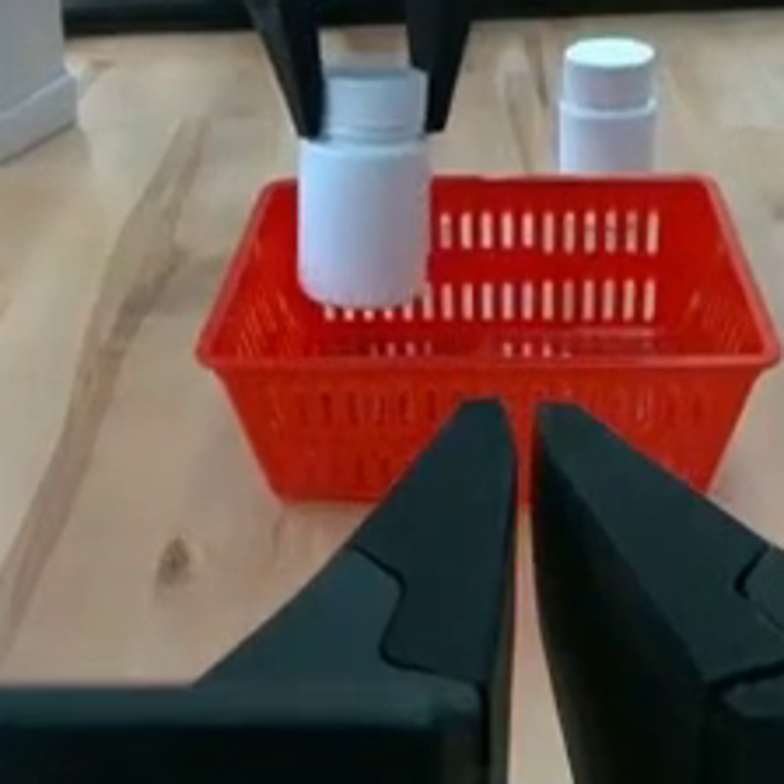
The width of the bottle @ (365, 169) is 1.5 inches.
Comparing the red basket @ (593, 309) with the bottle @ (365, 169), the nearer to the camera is the bottle.
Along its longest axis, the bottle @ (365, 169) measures 2.8 inches.
